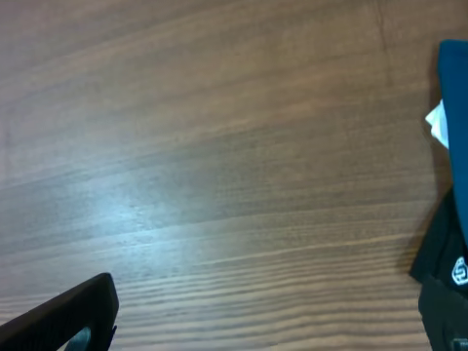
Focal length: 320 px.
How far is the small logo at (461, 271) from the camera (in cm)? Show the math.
Actual size ≈ 2.1 cm
Endpoints: (461, 256), (461, 286)
Size in the image = 286 - 256 = 30 px
Depth = focal length · actual size / size in the image = 320 · 2.1 / 30 = 22.4 cm
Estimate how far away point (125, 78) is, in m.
0.35
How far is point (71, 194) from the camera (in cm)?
33.7
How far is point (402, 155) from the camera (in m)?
0.27
